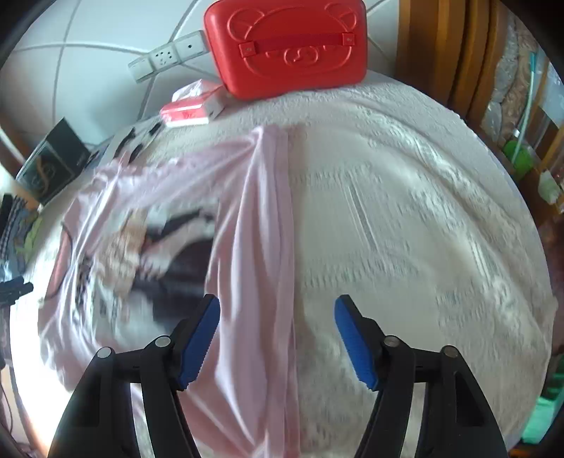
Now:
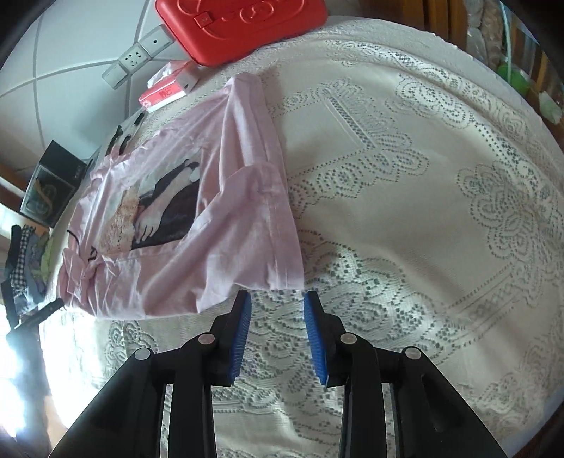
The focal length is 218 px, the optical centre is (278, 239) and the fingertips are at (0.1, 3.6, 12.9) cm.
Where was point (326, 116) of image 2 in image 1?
[342, 204]
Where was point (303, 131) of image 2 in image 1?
[319, 215]
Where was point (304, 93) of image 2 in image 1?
[327, 171]
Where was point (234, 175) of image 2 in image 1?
[248, 248]
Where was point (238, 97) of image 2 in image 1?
[263, 155]
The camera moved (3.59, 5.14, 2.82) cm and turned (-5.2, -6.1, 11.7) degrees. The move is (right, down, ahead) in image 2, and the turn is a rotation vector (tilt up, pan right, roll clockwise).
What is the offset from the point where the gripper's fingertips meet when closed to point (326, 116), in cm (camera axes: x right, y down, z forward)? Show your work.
Match in image 1: (342, 204)
Lens distortion: too large to triangulate
Depth by eye ≈ 19.1 cm
Right of the camera ≈ 4.9 cm
Down from the camera ≈ -12.4 cm
From the fingertips = (right, down, depth) − fingertips = (4.9, -12.4, 19.1) − (0.1, 3.6, 12.9) = (4.8, -16.0, 6.2) cm
If I closed now, would that point be between the fingertips? no
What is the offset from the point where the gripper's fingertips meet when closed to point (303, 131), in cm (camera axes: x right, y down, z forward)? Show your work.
Match in image 1: (319, 215)
Lens distortion: too large to triangulate
Depth by eye ≈ 19.3 cm
Right of the camera ≈ 2.5 cm
Down from the camera ≈ -10.6 cm
From the fingertips = (right, down, depth) − fingertips = (2.5, -10.6, 19.3) − (0.1, 3.6, 12.9) = (2.4, -14.2, 6.4) cm
If I closed now, would that point be between the fingertips? no
